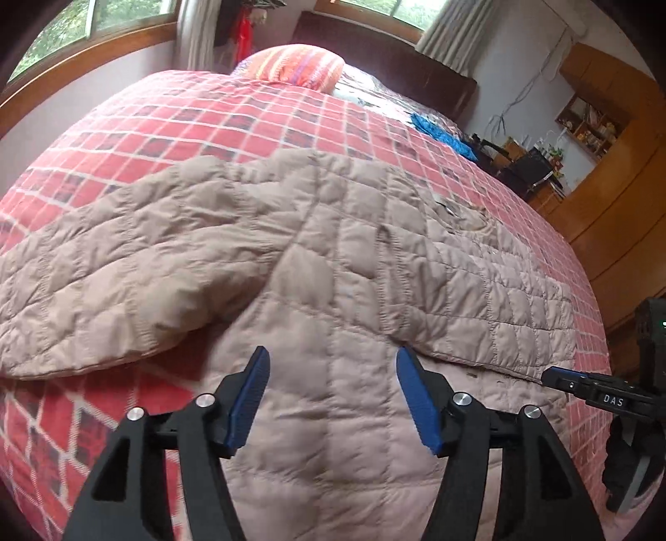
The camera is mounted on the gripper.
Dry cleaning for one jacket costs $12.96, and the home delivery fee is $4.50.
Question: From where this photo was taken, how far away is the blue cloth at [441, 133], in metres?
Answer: 1.357

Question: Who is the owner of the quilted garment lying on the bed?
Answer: The photo does not show who owns the garment, so I cannot tell.

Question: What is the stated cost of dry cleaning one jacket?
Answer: The stated cost of dry cleaning one jacket is $12.96.

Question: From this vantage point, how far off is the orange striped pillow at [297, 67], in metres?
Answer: 0.882

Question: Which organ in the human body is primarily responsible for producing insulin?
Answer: The pancreas is the organ that produces insulin.

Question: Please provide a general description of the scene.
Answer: A quilted garment is spread out on a bed with a checked cover, with black gripper jaws with blue pads in front of it. Behind it are a striped pillow, a dark headboard and curtained windows. Wooden cabinetry and a cluttered area are visible on the right.

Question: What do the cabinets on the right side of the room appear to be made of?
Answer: The cabinets appear to be made of wood.

